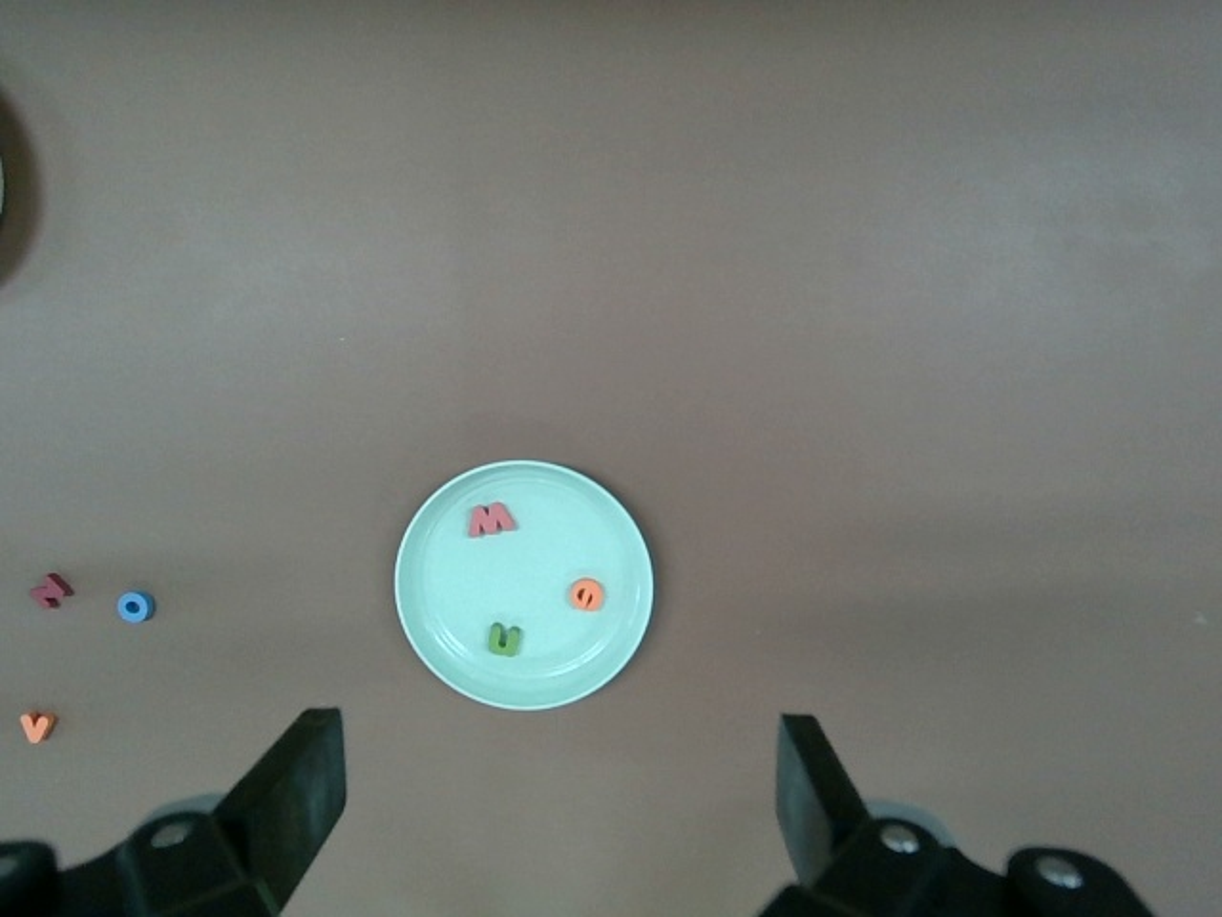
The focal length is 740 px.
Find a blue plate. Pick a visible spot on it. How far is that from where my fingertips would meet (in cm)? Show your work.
Where the fingertips would meet: at (567, 730), depth ≈ 16.4 cm
Blue plate: at (493, 553), depth ≈ 58.2 cm
Ahead = object depth − fingertip depth = 58.2 − 16.4 = 41.8 cm
Right of the fingertips ≈ -8.5 cm
Down from the fingertips ≈ 1.2 cm
Distance = √(ahead² + right² + down²) = √(41.8² + (-8.5)² + 1.2²) = 42.7 cm
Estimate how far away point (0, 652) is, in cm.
60.7
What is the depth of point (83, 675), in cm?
61.0
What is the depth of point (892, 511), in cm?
57.6
